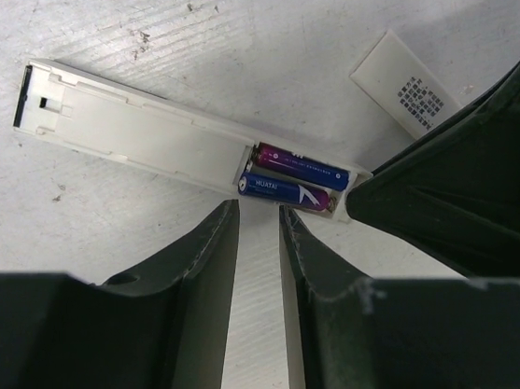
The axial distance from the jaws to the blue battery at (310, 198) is 0.5 in.
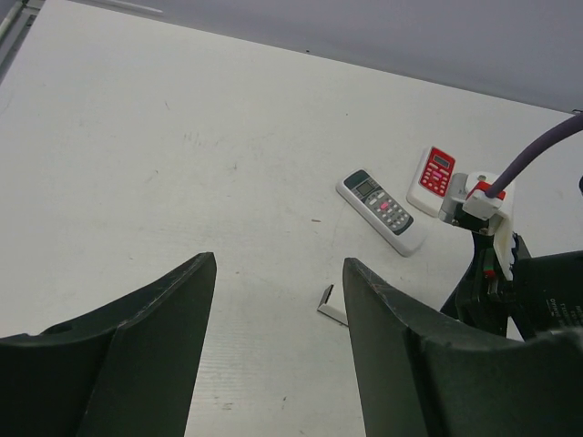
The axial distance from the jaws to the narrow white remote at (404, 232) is 7.9 in.
